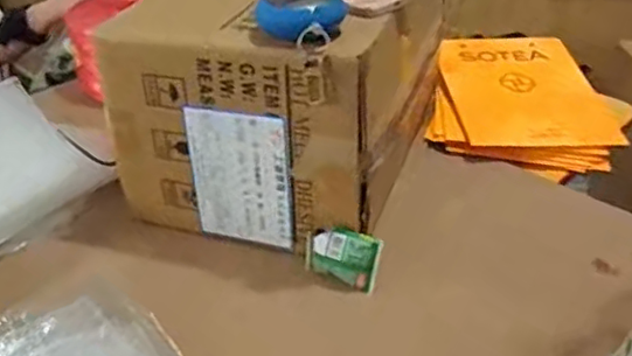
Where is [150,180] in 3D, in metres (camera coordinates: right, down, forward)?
(-0.180, 0.002, 0.746)

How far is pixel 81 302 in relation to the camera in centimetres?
65.4

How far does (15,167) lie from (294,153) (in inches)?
14.78

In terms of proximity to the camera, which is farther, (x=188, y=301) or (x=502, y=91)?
(x=502, y=91)

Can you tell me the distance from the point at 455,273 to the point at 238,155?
0.25 meters

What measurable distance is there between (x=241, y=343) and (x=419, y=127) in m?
0.41

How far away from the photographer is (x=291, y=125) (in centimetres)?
65.5

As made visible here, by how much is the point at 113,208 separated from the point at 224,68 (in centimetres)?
27.1

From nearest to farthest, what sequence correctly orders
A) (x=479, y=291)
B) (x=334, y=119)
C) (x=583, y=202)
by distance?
(x=334, y=119) < (x=479, y=291) < (x=583, y=202)

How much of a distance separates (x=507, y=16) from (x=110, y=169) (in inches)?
51.10

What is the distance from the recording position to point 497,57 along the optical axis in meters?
1.02

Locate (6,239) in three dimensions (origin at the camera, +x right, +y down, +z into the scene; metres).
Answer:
(-0.340, 0.068, 0.752)

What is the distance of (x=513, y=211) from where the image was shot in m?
0.80

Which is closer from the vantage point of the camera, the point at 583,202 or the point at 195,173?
the point at 195,173

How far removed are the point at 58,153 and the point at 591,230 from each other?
62.4cm

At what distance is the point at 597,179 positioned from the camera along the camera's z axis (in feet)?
4.92

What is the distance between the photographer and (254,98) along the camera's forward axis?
2.144 feet

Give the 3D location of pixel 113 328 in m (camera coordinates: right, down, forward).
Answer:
(-0.185, 0.138, 0.635)

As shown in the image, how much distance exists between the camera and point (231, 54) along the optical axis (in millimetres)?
632

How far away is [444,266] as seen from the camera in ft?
2.40

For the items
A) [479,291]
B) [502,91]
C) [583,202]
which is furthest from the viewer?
[502,91]

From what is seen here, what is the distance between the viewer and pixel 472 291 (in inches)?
27.59
